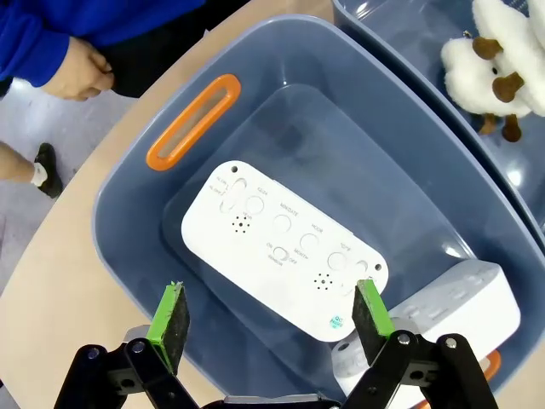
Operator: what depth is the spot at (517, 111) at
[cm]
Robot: 19.4
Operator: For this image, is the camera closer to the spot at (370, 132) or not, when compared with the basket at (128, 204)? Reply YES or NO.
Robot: NO.
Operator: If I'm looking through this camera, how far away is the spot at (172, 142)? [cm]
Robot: 19.7
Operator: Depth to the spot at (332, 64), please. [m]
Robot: 0.189
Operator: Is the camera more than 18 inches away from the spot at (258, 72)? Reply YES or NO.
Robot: NO.
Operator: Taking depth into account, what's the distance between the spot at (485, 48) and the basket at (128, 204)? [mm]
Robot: 273
